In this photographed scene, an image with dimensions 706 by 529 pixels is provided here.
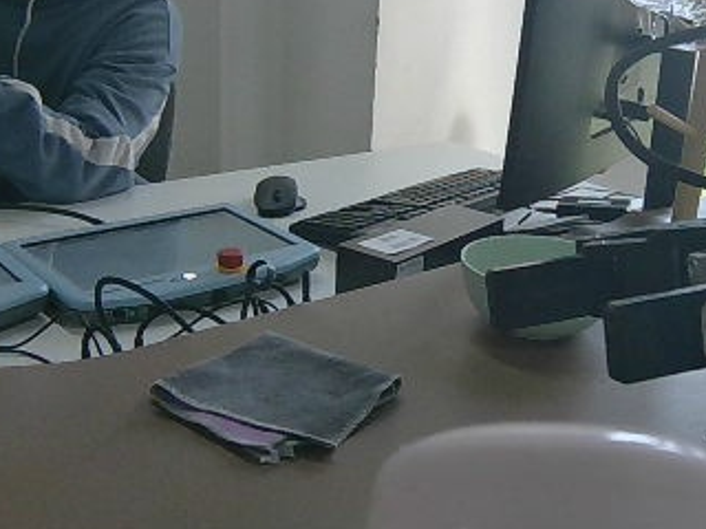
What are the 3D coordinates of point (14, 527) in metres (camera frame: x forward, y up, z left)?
(0.557, -0.138, 0.175)

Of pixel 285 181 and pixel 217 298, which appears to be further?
pixel 285 181

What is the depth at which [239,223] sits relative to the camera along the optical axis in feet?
4.297

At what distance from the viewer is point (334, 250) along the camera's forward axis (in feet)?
4.170

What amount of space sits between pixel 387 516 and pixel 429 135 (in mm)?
2609

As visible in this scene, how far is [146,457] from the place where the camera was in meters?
0.627

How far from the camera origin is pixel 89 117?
4.683 ft

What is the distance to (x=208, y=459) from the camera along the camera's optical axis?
24.67 inches

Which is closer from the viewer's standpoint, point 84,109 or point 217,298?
point 217,298

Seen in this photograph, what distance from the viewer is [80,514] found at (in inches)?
22.50

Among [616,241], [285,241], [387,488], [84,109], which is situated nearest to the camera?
[387,488]

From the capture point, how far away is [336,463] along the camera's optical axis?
62.7cm

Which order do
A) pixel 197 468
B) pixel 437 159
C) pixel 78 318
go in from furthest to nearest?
pixel 437 159 → pixel 78 318 → pixel 197 468

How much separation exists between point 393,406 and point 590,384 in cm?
15.2

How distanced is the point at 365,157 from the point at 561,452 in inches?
66.76

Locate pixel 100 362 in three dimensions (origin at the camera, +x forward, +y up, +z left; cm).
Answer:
(74.7, -6.9, 17.6)

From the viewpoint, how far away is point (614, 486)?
0.364 feet

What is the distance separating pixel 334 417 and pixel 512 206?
46.2 centimetres

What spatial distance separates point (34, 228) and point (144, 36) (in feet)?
1.195

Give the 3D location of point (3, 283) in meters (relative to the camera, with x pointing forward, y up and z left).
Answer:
(1.086, -0.019, 0.351)

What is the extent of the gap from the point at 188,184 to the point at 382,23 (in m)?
1.087

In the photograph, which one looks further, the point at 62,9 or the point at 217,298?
the point at 62,9

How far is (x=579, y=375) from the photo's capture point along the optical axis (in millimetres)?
752
